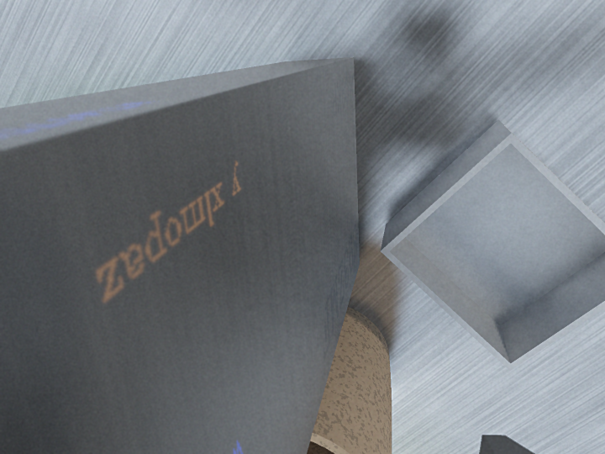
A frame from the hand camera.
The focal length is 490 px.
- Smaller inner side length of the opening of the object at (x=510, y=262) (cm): 5.4
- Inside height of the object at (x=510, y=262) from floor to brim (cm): 2.6
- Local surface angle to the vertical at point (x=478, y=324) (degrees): 0
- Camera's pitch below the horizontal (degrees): 66
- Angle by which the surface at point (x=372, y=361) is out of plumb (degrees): 4
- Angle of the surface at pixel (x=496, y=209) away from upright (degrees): 90
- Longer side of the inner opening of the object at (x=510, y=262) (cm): 6.2
